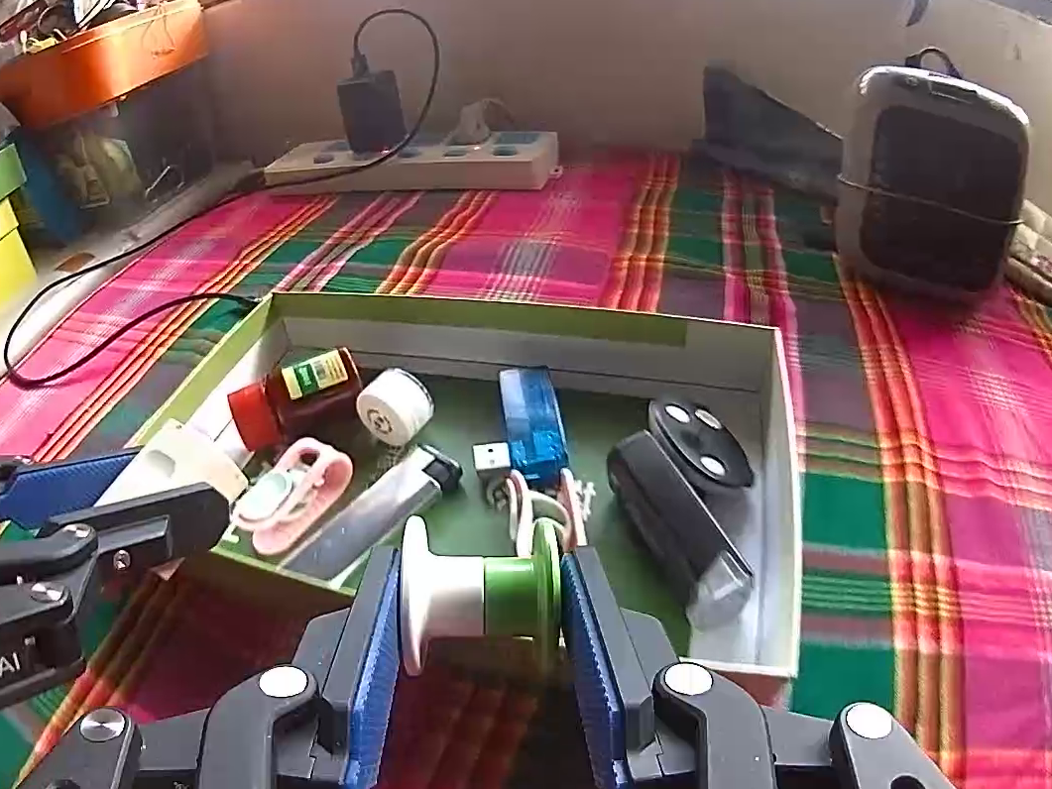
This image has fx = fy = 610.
Would the pink clip mostly fit inside a crop of the image's right half? Answer: no
If you stood beside the camera facing the same way as the lens, which side is the pink clip on, right or left? Answer: left
